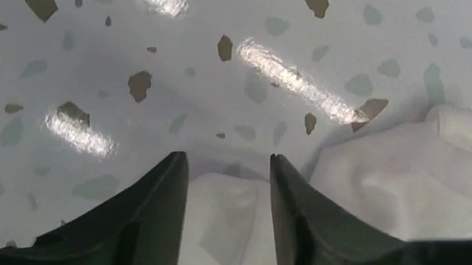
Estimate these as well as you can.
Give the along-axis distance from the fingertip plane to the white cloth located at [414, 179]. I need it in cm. 2.1 centimeters.
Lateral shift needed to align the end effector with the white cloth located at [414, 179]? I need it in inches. 3.7 inches to the right.
